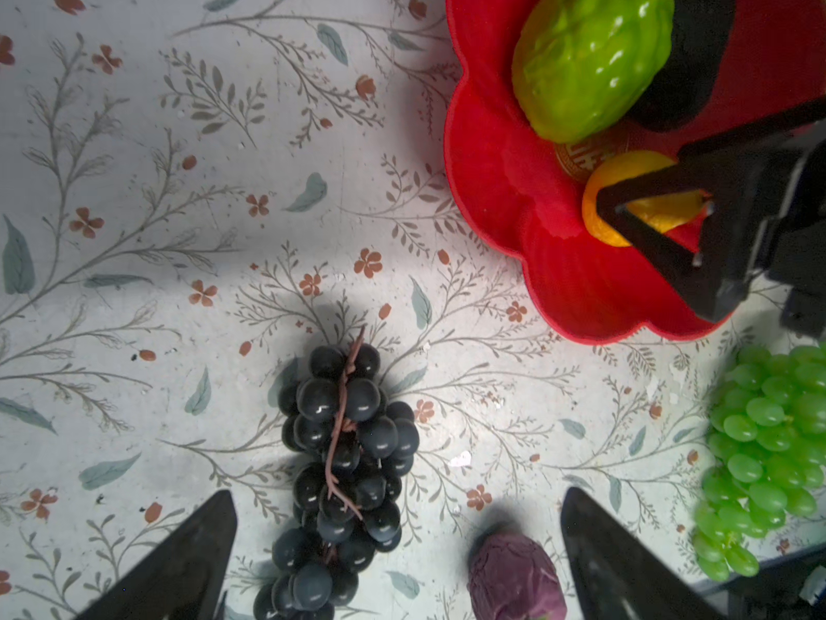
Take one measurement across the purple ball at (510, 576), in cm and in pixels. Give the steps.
Actual span: about 5.3 cm
Edge pixels: (470, 576), (556, 576)
Span in the image = 556 - 470 = 86 px
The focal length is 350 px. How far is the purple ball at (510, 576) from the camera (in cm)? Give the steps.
Depth = focal length * actual span / span in the image = 350 * 5.3 / 86 = 21.6 cm
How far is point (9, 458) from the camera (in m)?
0.18
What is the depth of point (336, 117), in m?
0.20
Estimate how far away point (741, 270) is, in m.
0.14
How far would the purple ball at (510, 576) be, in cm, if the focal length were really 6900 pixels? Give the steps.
Depth = focal length * actual span / span in the image = 6900 * 5.3 / 86 = 425.2 cm
